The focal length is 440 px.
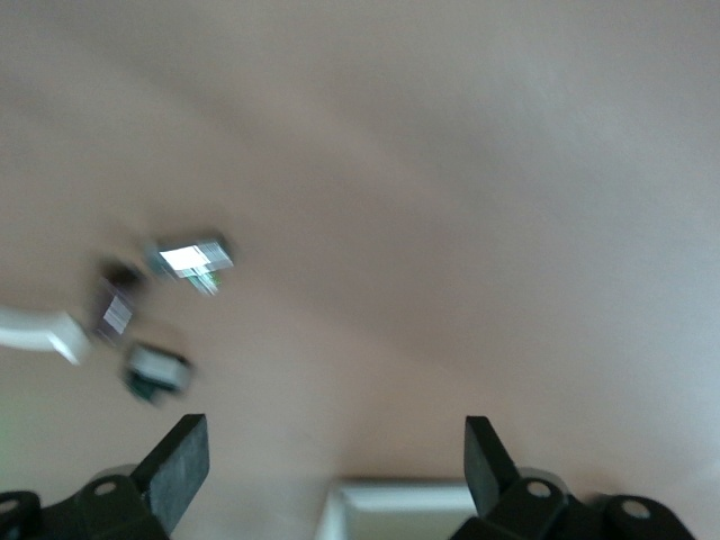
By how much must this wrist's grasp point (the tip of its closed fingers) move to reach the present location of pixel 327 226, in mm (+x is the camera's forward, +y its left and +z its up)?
(173, 17, 99)

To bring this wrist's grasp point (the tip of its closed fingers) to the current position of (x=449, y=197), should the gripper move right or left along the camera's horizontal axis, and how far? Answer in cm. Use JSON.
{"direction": "right", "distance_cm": 7.6}

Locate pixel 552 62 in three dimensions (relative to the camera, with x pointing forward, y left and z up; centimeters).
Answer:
(28.0, -12.3, 13.8)

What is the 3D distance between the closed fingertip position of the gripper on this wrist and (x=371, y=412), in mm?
331

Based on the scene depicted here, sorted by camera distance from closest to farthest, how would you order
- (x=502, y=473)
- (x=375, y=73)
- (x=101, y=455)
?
(x=502, y=473), (x=375, y=73), (x=101, y=455)

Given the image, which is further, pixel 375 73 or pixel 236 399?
pixel 236 399

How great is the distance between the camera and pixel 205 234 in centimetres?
33.1

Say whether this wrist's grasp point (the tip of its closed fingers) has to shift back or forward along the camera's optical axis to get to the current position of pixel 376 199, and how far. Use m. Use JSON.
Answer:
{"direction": "forward", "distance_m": 0.163}

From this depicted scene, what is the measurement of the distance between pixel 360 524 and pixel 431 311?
1.098 feet

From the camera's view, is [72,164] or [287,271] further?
[287,271]

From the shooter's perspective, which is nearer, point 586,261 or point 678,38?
point 678,38

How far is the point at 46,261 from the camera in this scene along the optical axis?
0.331m

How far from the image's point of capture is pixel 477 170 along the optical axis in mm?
321

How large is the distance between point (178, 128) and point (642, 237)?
378 mm

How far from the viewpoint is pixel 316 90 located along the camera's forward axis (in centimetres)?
27.7

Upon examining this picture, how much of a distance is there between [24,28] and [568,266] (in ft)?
1.371

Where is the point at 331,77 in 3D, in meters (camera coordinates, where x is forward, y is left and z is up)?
(0.273, 0.020, 0.125)

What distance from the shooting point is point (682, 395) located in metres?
0.522

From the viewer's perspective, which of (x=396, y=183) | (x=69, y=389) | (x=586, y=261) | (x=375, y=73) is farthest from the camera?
(x=69, y=389)

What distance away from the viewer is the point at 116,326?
1.168 ft

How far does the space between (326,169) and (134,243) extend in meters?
0.158

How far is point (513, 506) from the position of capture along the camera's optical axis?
0.324 ft

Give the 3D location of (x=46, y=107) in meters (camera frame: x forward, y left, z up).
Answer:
(0.268, 0.196, 0.104)

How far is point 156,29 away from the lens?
9.80 inches

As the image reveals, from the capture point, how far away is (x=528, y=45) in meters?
0.273

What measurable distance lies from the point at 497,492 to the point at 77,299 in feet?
1.194
